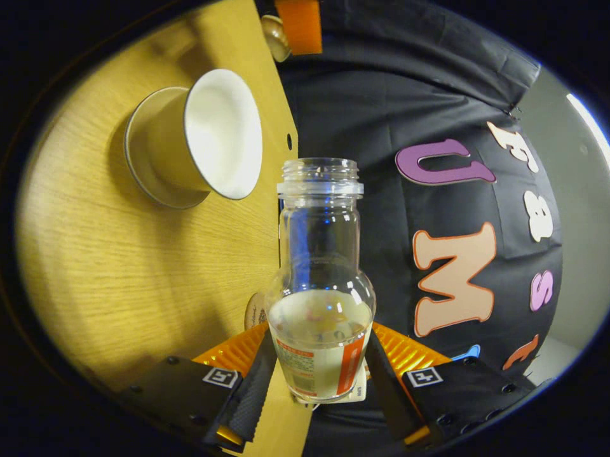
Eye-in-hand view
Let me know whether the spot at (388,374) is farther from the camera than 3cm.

Yes.

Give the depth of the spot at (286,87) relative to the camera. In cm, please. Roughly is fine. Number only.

64

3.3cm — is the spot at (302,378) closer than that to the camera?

No.

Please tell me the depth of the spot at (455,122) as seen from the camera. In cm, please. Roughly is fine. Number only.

60

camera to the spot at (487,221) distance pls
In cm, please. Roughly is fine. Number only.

47

